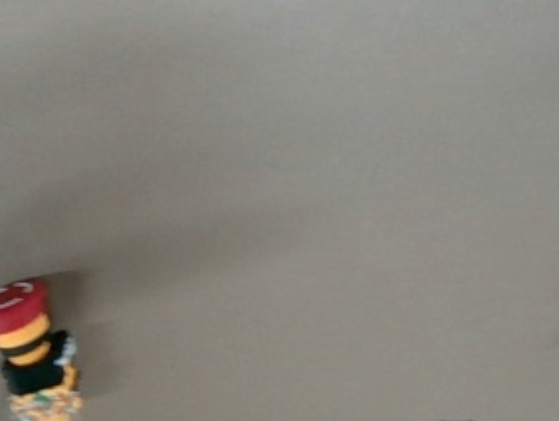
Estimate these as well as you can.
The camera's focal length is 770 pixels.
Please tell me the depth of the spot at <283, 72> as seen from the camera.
~41.0 cm
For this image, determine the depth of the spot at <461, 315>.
~45.8 cm
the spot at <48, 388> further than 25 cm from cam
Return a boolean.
true
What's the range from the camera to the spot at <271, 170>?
~42.4 cm
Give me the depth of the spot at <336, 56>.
~41.0 cm
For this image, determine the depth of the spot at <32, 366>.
~41.3 cm
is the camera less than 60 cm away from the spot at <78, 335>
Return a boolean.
true
